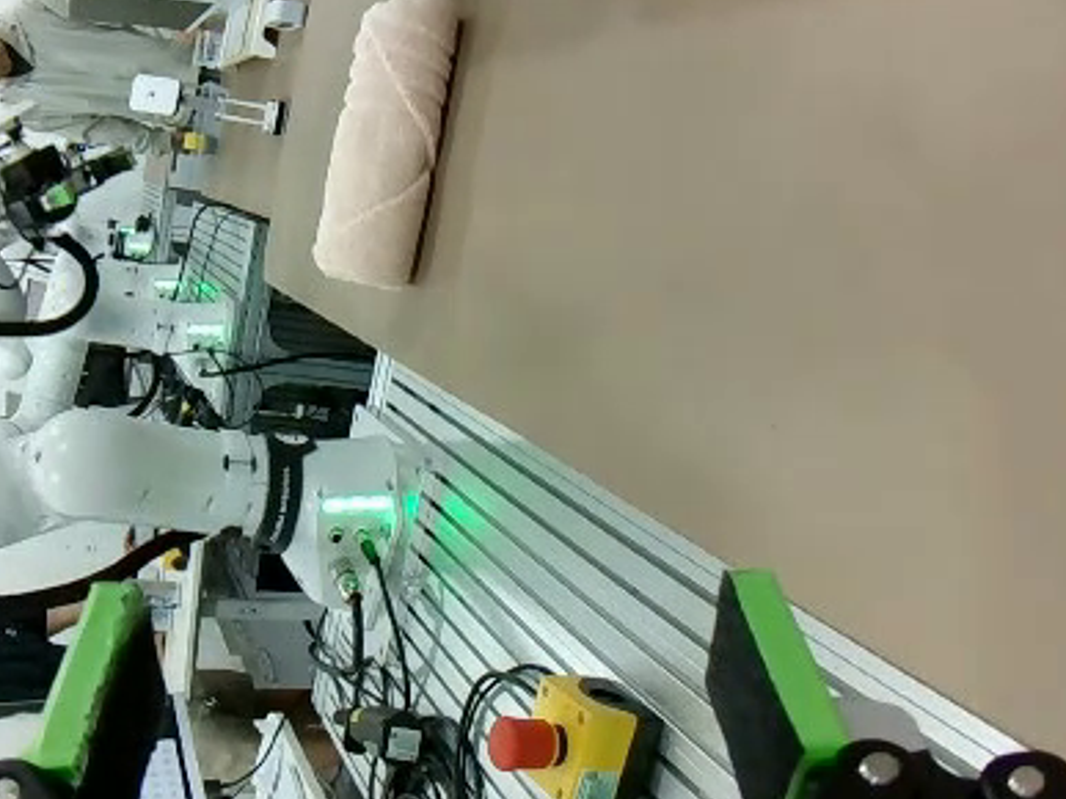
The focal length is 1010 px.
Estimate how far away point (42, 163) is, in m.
1.072
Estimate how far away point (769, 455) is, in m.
0.374
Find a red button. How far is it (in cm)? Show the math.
Location: (513, 742)
Endpoints: (488, 743), (566, 743)
Size in pixels = 566 - 488 = 78 px
Real size ≈ 5.1 cm
Distance from the camera = focal length * real size / size in pixels = 1010 * 5.1 / 78 = 66.0 cm
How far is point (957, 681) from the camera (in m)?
0.277
